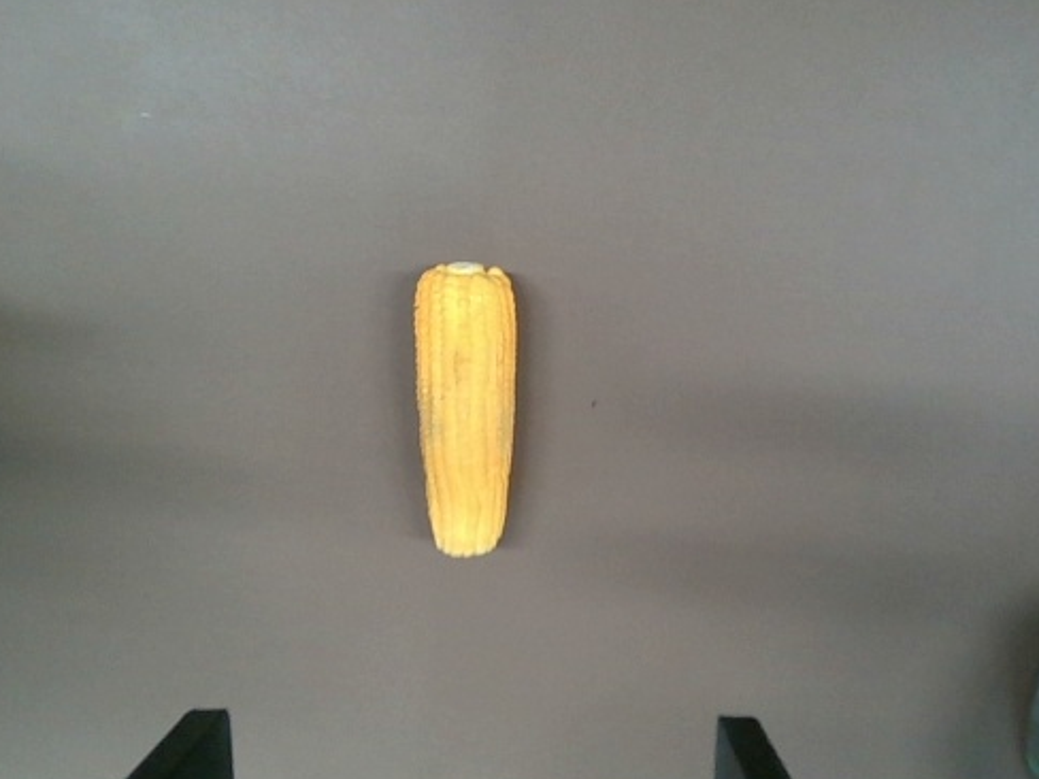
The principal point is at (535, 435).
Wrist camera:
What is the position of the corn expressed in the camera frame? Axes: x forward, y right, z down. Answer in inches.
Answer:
15.8, -1.3, -2.5
